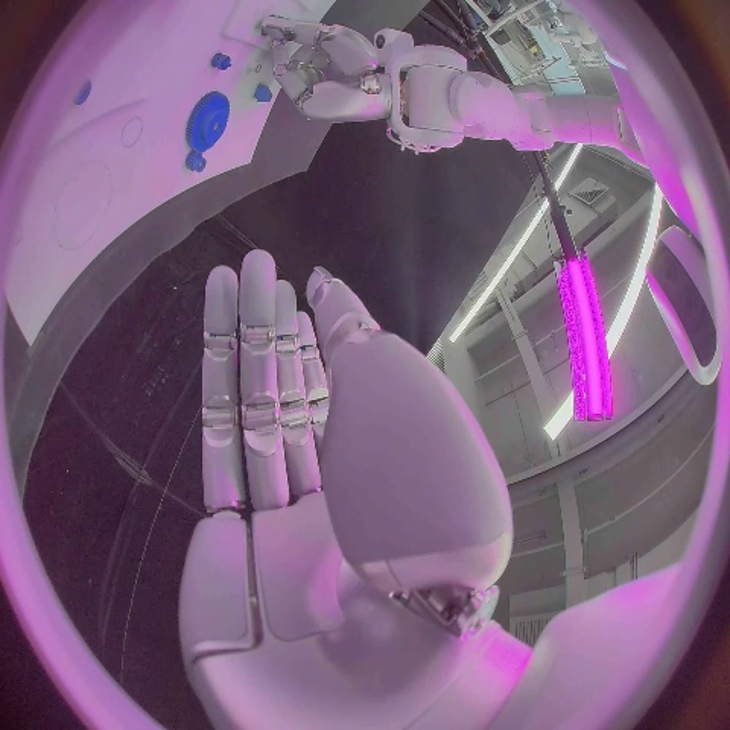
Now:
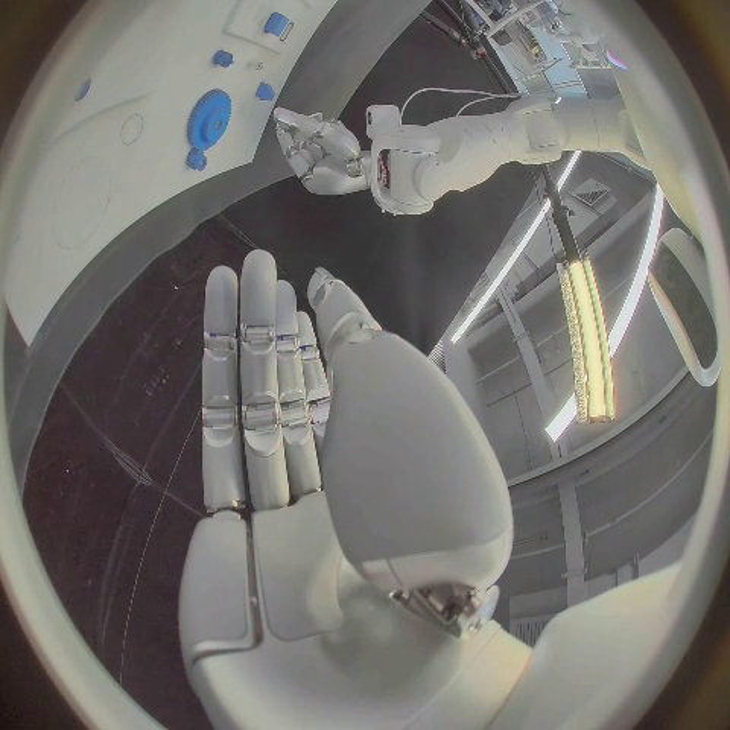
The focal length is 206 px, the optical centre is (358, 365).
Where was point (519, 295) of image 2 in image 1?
[518, 294]
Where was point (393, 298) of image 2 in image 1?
[391, 298]
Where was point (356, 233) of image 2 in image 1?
[354, 233]
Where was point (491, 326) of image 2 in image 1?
[490, 324]
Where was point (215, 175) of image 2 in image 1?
[213, 176]
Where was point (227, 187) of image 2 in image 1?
[226, 188]
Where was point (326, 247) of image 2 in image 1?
[324, 246]
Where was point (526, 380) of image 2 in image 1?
[525, 379]
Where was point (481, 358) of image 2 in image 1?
[480, 357]
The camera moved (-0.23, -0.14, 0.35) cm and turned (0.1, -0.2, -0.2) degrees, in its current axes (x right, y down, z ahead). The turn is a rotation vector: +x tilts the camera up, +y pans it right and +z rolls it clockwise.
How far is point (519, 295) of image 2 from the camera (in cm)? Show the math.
In image 1: (518, 294)
Lens distortion: too large to triangulate
Depth by eye: about 266.3 cm
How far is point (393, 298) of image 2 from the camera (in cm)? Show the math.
In image 1: (391, 298)
Lens distortion: too large to triangulate
Depth by eye: about 124.2 cm
